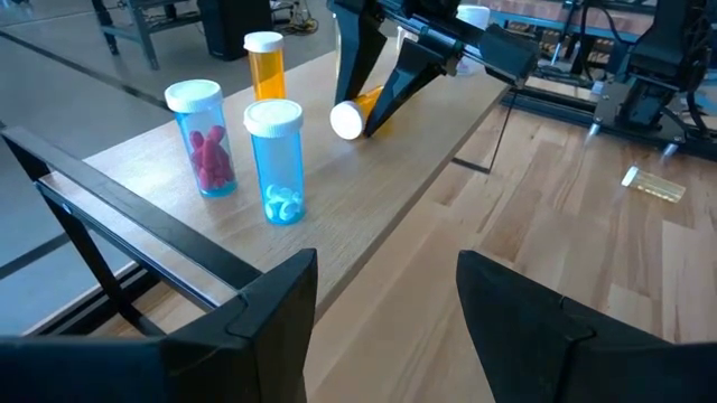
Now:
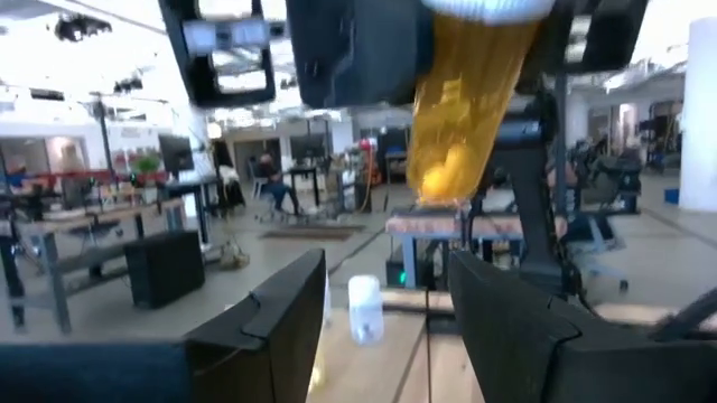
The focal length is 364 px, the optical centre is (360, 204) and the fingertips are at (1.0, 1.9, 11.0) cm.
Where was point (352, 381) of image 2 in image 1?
[443, 97]
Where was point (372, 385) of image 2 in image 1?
[457, 102]
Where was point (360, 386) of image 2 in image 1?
[445, 98]
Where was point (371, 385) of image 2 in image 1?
[456, 101]
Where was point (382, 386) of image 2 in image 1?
[465, 110]
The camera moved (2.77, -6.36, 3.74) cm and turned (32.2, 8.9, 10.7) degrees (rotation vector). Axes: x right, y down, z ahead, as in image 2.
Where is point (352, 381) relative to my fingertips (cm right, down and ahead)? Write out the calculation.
Same point in image 1: (443, 97)
Lens distortion: small
Corrected for the turn = (443, 97) rotated by (-32.2, -8.9, -10.7) degrees = (382, 298)
Shift in y = 298 - 381 = -83 px
Pixels from centre = 298 - 204 = 94 px
Depth = (focal length * move down - pixels from centre * move ahead) / shift = (364 * (-6.36) - 94 * 3.74) / (-83) = (-2315.04 - 351.56) / (-83) = -2666.6 / (-83) = 32.1 cm
Right of the camera ≈ -0.8 cm
Down from the camera ≈ 15.8 cm
Offset = (right, down, depth) - fingertips = (-0.8, 15.8, 32.1) - (1.0, 1.9, 11.0) = (-1.8, 13.9, 21.1) cm
Between the fingers? no
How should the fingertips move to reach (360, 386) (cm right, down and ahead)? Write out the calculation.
Same point in image 1: (445, 98)
Lens distortion: small
Corrected for the turn = (445, 98) rotated by (-32.2, -8.9, -10.7) degrees = (384, 299)
Shift in y = 299 - 386 = -87 px
Pixels from centre = 299 - 204 = 95 px
Depth = (focal length * move down - pixels from centre * move ahead) / shift = (364 * (-6.36) - 95 * 3.74) / (-87) = (-2315.04 - 355.3) / (-87) = -2670.34 / (-87) = 30.7 cm
Right of the camera ≈ -0.1 cm
Down from the camera ≈ 15.5 cm
Offset = (right, down, depth) - fingertips = (-0.1, 15.5, 30.7) - (1.0, 1.9, 11.0) = (-1.1, 13.6, 19.7) cm
Between the fingers? no
